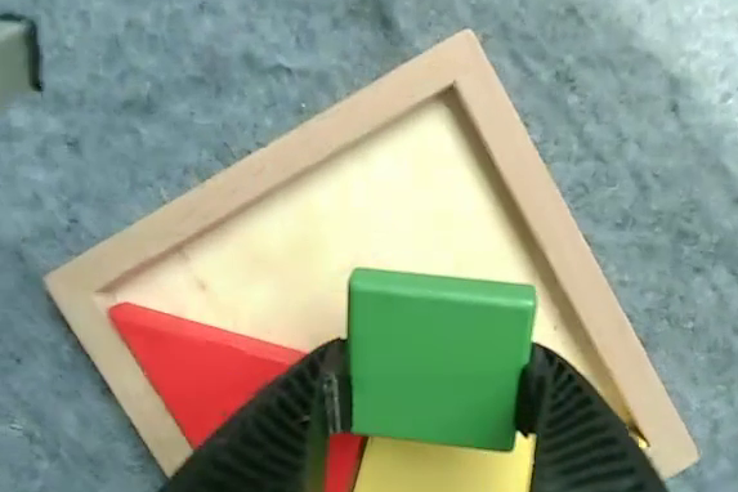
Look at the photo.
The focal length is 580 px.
> Give your best guess for how wide the green square is. In mm, please.
About 34 millimetres.
> Please compute the straight-line distance between the green square at (439, 354) and the red triangle at (192, 362). In mm, please.
I get 68 millimetres.
